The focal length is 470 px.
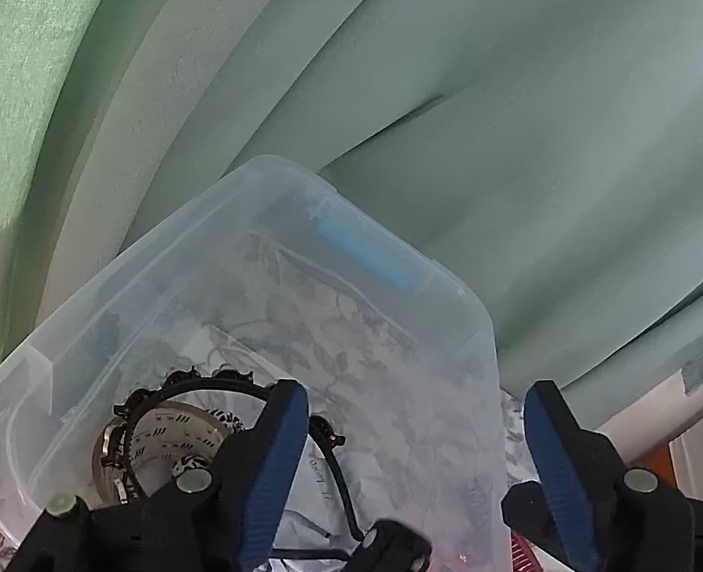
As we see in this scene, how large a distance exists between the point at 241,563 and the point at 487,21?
16.33 inches

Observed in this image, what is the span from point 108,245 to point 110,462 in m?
0.134

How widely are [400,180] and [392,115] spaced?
0.214ft

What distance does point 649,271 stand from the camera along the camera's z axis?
41.9cm

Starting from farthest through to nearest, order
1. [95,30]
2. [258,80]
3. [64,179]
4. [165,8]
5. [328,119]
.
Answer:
1. [328,119]
2. [258,80]
3. [64,179]
4. [95,30]
5. [165,8]

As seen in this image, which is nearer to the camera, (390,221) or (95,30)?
(95,30)

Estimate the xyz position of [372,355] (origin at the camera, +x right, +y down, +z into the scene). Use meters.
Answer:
(0.022, 0.075, 0.507)

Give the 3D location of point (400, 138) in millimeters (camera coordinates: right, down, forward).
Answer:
(44, -138, 425)

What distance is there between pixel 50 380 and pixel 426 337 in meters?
0.287

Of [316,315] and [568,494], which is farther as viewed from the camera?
[316,315]

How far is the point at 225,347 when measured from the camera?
397mm

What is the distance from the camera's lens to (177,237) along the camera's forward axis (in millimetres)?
214

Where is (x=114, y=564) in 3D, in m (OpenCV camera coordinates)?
(-0.049, 0.055, 0.073)

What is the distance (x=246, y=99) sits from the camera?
31.3cm

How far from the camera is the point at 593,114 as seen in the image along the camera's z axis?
351 mm

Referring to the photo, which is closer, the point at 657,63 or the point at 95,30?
the point at 95,30

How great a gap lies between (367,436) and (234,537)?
13.98 inches

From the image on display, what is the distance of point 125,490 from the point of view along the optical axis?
0.182m

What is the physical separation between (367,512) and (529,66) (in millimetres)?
354

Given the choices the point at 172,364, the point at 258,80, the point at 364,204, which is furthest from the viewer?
the point at 364,204

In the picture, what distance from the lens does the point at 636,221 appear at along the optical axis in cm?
41.0

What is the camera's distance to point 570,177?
39.3 centimetres

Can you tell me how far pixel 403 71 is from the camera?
372mm
